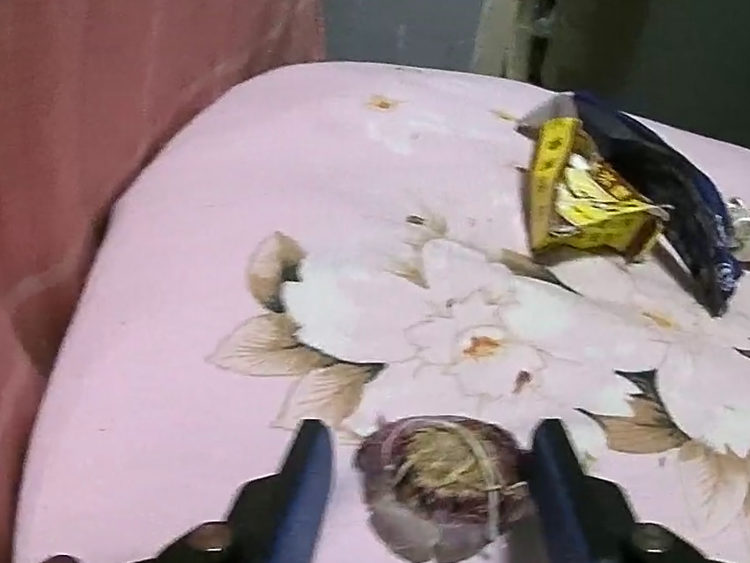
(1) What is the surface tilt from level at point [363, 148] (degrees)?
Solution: 0°
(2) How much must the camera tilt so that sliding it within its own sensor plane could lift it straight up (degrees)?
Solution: 44°
